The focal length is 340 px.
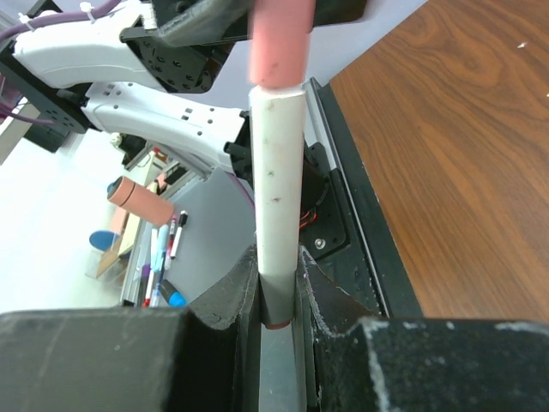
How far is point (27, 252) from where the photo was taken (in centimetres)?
201.5

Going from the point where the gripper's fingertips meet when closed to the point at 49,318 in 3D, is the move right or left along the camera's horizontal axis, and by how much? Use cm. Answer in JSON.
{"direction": "left", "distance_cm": 2.3}

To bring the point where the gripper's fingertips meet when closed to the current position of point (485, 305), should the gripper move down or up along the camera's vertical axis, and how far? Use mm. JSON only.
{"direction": "down", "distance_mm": 60}

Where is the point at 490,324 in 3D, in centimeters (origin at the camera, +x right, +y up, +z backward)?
(2.1, -1.1, -3.4)

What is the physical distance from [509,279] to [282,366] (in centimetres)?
24.3

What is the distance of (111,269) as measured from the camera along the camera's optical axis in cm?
219.9

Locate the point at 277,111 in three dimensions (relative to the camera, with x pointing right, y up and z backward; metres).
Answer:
(-0.001, 0.022, -0.075)

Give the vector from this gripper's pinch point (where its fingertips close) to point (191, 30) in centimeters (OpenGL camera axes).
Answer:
(-3.1, 8.3, 3.0)

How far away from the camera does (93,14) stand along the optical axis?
11.67 inches

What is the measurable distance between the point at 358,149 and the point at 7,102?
458 mm

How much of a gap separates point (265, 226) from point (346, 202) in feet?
1.158

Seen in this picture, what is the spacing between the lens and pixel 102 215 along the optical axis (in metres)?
2.486

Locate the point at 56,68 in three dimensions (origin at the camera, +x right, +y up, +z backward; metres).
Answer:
(-0.223, 0.142, -0.330)

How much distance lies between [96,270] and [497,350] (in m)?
2.577

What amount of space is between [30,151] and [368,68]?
259.2 centimetres

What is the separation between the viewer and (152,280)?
667 mm

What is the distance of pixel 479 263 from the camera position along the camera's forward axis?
295 millimetres

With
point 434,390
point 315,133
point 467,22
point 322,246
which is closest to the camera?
point 434,390

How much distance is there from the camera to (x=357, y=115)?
0.517 m

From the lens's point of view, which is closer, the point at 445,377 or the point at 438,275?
the point at 445,377

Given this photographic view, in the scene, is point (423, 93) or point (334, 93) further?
point (334, 93)

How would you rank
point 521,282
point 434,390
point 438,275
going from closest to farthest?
1. point 434,390
2. point 521,282
3. point 438,275

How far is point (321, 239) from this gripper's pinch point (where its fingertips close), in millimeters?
283

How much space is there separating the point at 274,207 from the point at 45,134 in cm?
296.4

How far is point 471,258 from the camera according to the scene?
11.88 inches

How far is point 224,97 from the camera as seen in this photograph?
660 mm

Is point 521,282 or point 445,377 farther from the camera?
point 521,282
